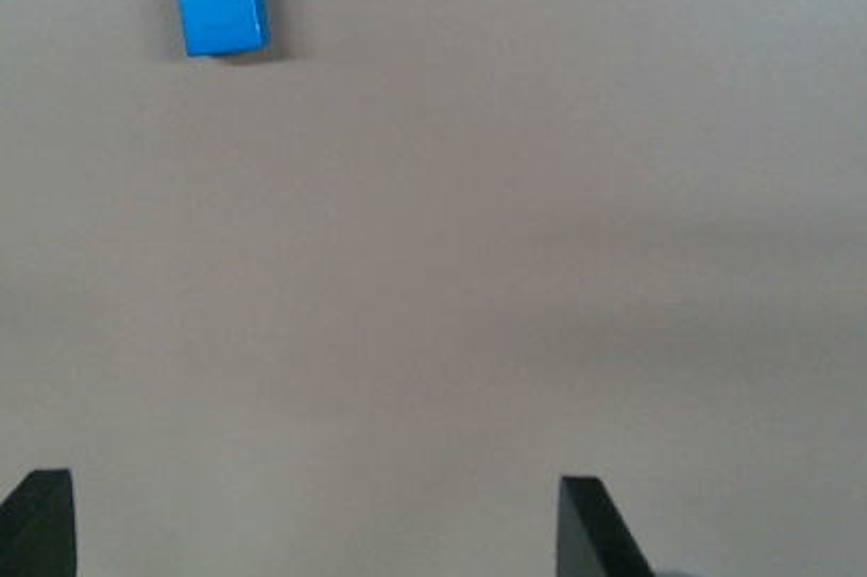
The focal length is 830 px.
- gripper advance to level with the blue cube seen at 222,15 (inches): 15
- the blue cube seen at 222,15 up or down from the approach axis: up
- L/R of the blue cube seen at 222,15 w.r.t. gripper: left
